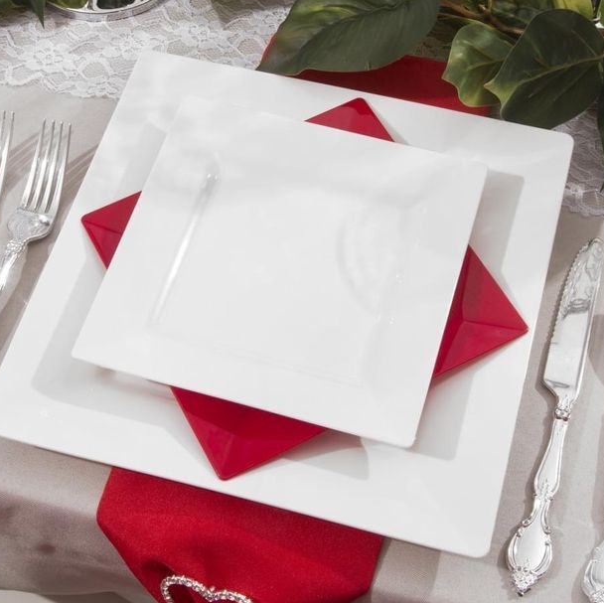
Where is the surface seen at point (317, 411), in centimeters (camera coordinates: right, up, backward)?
(1, -7, -49)

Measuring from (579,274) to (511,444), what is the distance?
165mm

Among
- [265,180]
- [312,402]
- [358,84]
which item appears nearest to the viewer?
[312,402]

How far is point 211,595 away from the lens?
53 cm

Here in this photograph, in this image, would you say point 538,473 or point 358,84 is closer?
point 538,473

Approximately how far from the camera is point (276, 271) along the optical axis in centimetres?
55

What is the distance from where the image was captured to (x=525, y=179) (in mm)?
600

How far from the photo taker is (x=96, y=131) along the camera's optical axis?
2.32 feet

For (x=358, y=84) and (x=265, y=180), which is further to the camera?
(x=358, y=84)

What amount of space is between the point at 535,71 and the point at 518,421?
10.3 inches

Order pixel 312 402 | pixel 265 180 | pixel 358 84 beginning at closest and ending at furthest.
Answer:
pixel 312 402 → pixel 265 180 → pixel 358 84

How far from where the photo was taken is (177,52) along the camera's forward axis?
75 centimetres

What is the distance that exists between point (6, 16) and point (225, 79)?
0.27 metres

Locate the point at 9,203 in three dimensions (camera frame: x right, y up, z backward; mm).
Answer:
(-244, 82, -670)

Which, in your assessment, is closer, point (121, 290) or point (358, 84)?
point (121, 290)

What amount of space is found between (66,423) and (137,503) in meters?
0.08

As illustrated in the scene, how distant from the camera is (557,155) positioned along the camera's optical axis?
0.60 metres

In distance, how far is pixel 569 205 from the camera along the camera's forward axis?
2.15 ft

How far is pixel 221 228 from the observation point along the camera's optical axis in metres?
0.57

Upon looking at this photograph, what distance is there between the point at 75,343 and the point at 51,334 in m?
0.05

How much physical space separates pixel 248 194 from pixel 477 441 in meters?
0.24

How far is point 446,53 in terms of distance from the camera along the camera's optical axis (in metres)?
0.73

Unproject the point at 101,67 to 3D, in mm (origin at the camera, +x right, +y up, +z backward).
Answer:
(-185, 217, -744)
